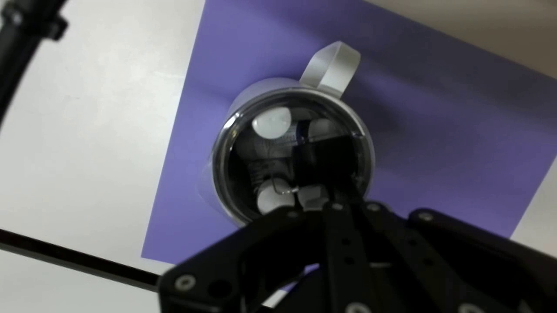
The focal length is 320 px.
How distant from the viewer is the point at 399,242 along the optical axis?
0.321 feet

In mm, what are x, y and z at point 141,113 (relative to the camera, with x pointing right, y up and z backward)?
(-109, 35, -251)

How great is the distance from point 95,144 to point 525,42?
0.353 m

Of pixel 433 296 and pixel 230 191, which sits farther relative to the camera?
pixel 230 191

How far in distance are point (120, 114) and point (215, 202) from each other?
0.340 feet

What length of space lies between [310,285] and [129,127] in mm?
217

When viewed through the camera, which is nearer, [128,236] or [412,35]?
[412,35]

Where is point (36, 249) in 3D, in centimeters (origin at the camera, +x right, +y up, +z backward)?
(-21.7, -8.2, -28.4)

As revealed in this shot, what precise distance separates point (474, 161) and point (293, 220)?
0.775 feet

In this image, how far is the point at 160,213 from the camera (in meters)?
0.277

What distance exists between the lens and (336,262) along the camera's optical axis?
0.088m

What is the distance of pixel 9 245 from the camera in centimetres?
28.0

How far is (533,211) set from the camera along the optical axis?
0.992 ft

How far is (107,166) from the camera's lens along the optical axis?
0.261 meters

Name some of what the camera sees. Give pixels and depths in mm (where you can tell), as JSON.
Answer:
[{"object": "handle", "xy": [341, 65]}, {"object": "purple mat", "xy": [243, 38], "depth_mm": 239}]

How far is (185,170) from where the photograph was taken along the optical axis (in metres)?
0.267

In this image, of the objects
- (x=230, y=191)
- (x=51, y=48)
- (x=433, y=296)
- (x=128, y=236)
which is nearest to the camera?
(x=433, y=296)

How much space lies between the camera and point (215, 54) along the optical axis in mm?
241
